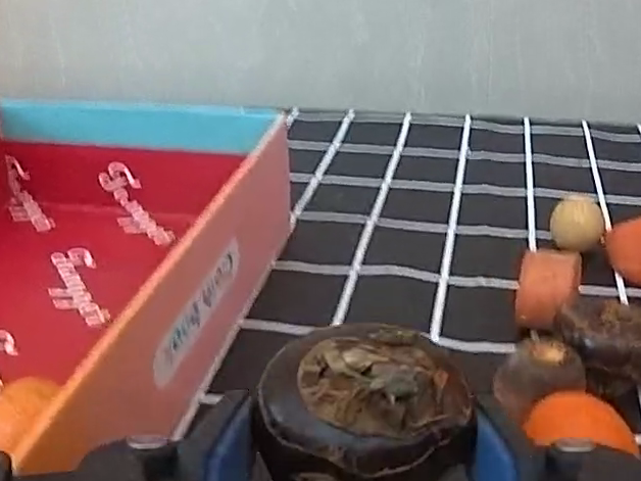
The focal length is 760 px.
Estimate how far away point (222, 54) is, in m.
0.56
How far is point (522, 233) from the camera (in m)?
0.37
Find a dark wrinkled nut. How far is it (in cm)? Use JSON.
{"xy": [621, 347], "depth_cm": 24.3}
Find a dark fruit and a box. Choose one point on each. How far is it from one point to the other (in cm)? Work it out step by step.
Dark fruit: pixel (365, 416), depth ≈ 11.3 cm
Box: pixel (99, 250), depth ≈ 35.0 cm
Offset in the image plane ≈ 12.9 cm
Depth offset = 35.0 - 11.3 = 23.7 cm
Total distance = √(offset in the image plane² + depth offset²) = √(12.9² + 23.7²) = 27.0 cm
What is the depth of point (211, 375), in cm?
27.2
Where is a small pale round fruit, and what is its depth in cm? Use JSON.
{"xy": [575, 223], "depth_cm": 33.6}
